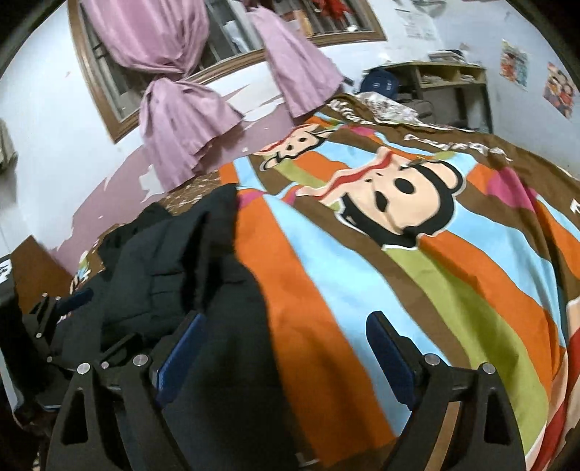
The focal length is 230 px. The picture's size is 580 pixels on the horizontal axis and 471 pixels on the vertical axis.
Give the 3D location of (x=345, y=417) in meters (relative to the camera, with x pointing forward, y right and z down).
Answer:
(0.107, 0.037, 0.117)

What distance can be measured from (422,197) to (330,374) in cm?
32.0

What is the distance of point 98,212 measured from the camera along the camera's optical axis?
924 mm

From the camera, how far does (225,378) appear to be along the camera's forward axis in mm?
131

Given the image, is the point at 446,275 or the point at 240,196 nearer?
the point at 446,275

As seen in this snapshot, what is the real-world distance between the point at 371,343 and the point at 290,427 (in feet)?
0.264

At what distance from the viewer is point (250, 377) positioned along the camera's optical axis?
13.5cm

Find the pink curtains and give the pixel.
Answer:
(180, 119)

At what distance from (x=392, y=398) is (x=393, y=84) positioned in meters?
1.195

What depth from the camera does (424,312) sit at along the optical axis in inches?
5.93

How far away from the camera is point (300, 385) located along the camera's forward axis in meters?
0.132

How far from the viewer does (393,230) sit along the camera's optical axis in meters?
0.310

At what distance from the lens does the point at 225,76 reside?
2.894ft

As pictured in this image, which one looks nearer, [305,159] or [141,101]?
[305,159]

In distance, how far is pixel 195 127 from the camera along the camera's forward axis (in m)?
0.879

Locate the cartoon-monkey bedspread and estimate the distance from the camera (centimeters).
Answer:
(418, 254), 26.4 centimeters

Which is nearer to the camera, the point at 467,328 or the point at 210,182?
the point at 467,328

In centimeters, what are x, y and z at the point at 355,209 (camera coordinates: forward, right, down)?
(36.1, 10.9, -4.3)

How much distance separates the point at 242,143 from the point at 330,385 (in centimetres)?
113.3
